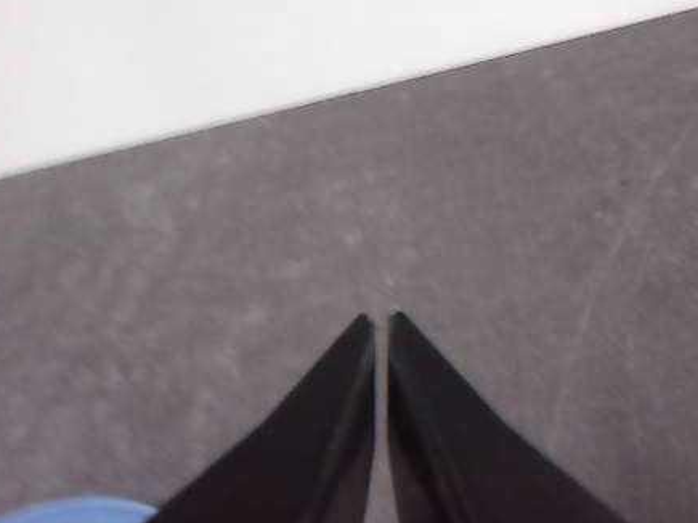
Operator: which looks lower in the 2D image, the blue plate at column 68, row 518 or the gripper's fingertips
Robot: the blue plate at column 68, row 518
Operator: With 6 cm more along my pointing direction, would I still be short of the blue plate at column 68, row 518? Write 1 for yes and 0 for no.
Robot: 1
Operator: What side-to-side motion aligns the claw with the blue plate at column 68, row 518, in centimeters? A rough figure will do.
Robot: left 13 cm
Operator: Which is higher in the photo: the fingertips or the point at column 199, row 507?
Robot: the fingertips
